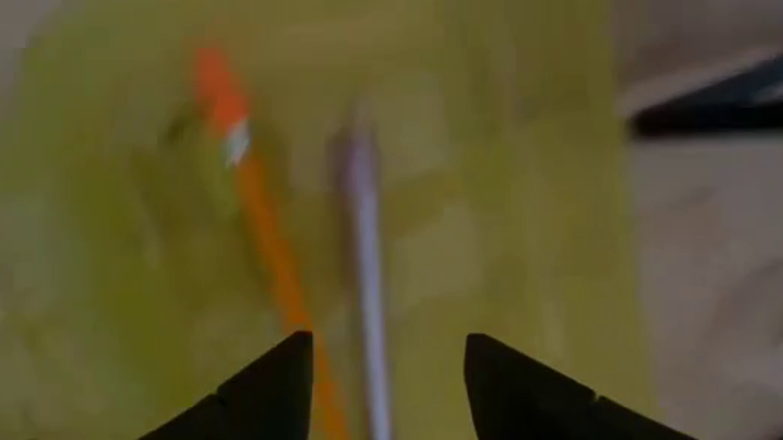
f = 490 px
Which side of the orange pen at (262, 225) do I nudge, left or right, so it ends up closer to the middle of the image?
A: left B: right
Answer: A
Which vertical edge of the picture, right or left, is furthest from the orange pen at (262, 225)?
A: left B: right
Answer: B
